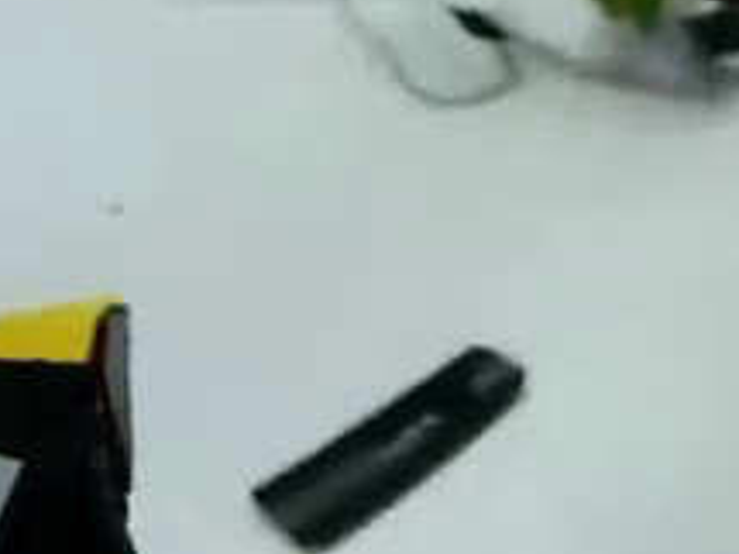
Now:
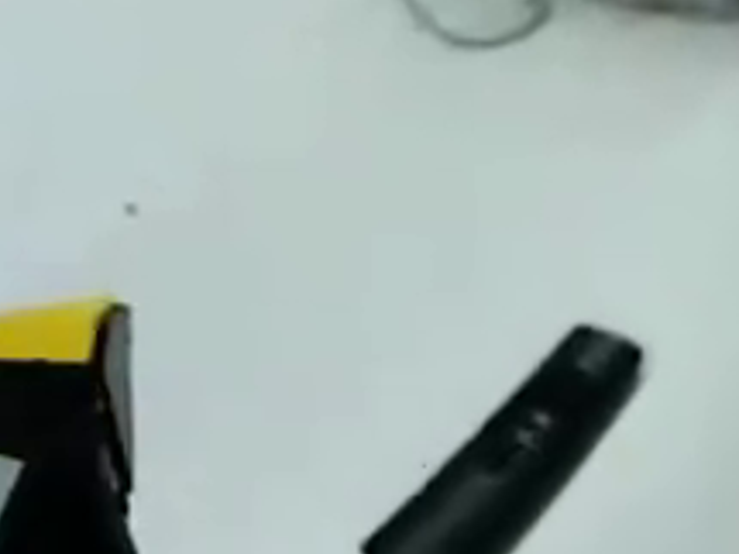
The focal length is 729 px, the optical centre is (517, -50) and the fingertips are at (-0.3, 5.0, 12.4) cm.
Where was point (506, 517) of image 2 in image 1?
[384, 488]
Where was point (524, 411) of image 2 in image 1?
[413, 410]
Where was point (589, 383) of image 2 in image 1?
[474, 396]
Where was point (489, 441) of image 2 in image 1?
[377, 428]
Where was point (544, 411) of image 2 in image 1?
[433, 413]
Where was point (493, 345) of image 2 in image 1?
[403, 355]
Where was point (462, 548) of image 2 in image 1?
[345, 508]
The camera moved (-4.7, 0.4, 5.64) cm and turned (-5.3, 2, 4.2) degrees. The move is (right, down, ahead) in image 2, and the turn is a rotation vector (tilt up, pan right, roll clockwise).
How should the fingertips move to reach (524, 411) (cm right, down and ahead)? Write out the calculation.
Same point in image 1: (413, 410)
Lens distortion: too large to triangulate
Depth ≈ 25.4 cm
Right of the camera ≈ 0.3 cm
Down from the camera ≈ 18.7 cm
From the fingertips = (right, down, depth) − fingertips = (0.3, 18.7, 25.4) − (-0.3, 5.0, 12.4) = (0.6, 13.7, 13.0) cm
Between the fingers? no
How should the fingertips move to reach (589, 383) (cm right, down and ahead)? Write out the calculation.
Same point in image 1: (474, 396)
Lens distortion: too large to triangulate
Depth ≈ 26.9 cm
Right of the camera ≈ 3.1 cm
Down from the camera ≈ 18.3 cm
From the fingertips = (right, down, depth) − fingertips = (3.1, 18.3, 26.9) − (-0.3, 5.0, 12.4) = (3.4, 13.3, 14.5) cm
Between the fingers? no
